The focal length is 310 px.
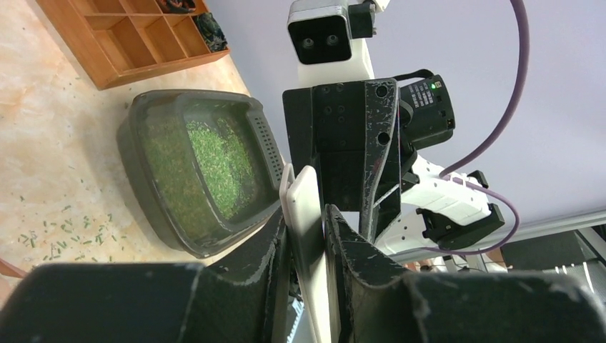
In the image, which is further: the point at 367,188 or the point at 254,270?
the point at 367,188

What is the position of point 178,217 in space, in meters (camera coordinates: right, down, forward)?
(-0.176, 0.062, 0.417)

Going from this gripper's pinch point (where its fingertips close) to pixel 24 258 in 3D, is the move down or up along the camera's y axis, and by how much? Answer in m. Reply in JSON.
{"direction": "down", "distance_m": 0.070}

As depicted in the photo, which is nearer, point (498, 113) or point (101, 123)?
point (101, 123)

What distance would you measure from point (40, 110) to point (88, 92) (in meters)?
0.075

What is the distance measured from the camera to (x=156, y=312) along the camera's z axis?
1.25 inches

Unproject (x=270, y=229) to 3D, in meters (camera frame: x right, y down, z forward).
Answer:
(-0.013, 0.020, 0.108)

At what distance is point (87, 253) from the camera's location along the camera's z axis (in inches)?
14.45

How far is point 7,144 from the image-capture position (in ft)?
1.092

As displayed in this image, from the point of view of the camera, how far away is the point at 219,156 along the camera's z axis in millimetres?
628

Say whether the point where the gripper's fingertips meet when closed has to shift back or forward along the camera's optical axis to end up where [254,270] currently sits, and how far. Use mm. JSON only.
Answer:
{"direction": "back", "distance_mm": 77}

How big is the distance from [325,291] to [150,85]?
53.7 centimetres

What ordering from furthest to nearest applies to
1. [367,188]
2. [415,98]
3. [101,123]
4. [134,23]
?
[134,23], [101,123], [415,98], [367,188]

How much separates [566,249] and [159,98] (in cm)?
115.9

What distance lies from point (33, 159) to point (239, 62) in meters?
0.629

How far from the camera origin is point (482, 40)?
714 millimetres

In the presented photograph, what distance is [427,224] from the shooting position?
54.7 centimetres

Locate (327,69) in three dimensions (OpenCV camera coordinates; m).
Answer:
(0.015, -0.079, 0.240)

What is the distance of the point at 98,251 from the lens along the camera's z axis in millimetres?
377

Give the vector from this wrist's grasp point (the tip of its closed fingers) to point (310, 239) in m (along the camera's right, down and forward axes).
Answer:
(0.001, 0.007, -0.029)

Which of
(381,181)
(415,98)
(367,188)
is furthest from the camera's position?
(415,98)

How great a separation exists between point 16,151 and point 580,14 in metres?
1.005

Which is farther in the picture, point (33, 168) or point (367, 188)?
point (33, 168)

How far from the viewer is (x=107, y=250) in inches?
15.28

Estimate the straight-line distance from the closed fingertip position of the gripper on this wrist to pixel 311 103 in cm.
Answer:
10.1

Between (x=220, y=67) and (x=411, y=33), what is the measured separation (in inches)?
18.71

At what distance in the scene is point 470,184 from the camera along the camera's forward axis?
46.0 centimetres
